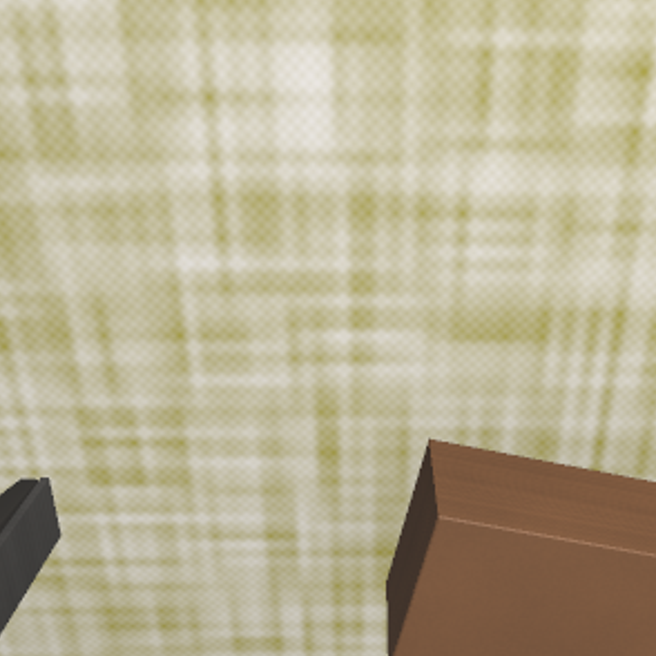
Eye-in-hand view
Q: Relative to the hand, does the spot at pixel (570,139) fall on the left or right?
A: right
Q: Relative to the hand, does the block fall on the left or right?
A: right
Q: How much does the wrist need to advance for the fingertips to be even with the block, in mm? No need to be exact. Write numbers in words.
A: twenty-four millimetres
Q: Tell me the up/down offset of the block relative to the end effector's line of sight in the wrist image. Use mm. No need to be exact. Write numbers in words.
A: thirty-four millimetres down
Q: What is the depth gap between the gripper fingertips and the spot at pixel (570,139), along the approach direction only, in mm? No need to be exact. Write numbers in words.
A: fifty millimetres
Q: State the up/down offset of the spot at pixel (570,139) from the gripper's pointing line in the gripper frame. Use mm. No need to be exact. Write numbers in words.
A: forty-two millimetres up
